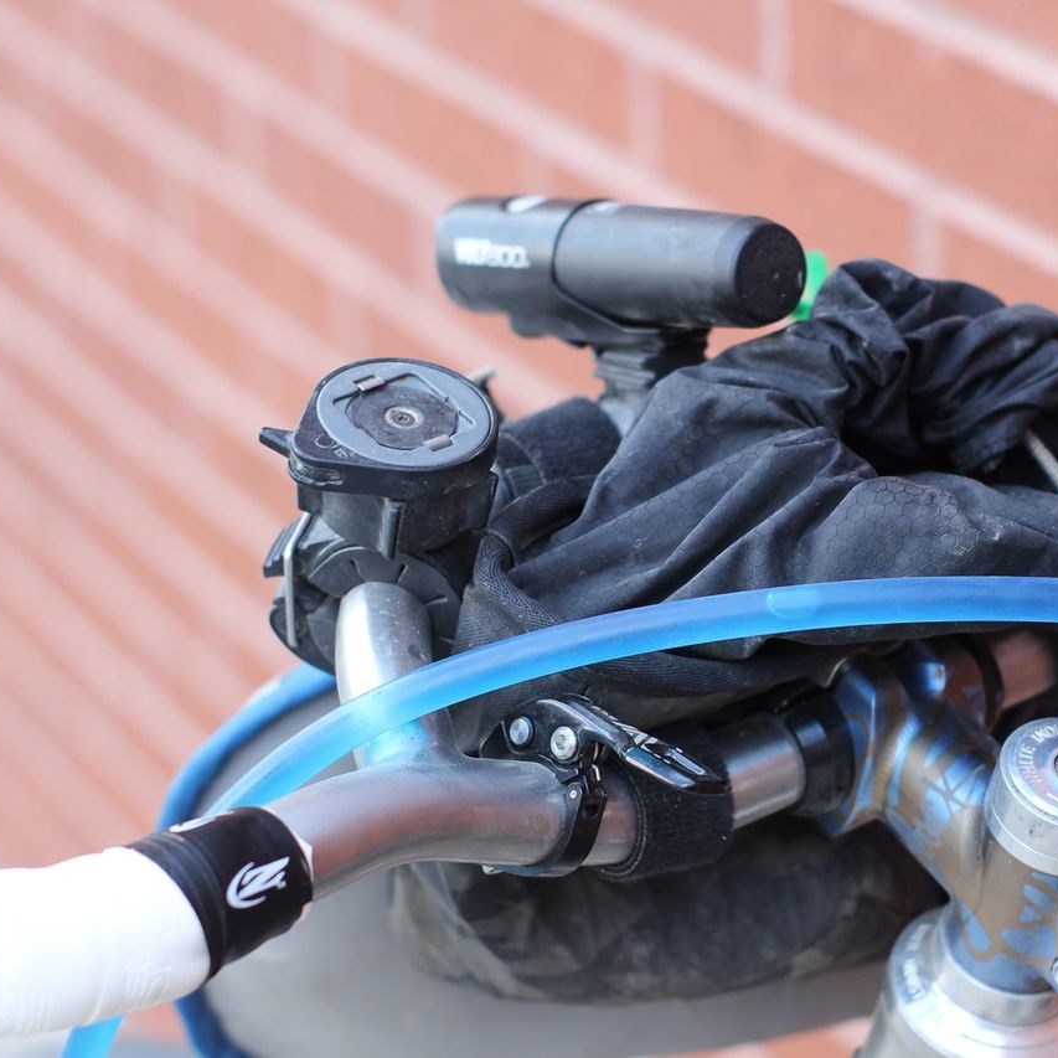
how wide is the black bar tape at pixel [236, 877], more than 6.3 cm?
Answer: No.
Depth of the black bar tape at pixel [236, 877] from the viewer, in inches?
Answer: 22.5 in.
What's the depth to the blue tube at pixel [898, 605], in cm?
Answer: 64.4 cm.
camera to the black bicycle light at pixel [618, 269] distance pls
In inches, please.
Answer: 29.3 in.
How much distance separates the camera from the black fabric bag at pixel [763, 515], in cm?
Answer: 68.6 cm.
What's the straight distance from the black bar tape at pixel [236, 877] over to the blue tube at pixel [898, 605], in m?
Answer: 0.168 m.
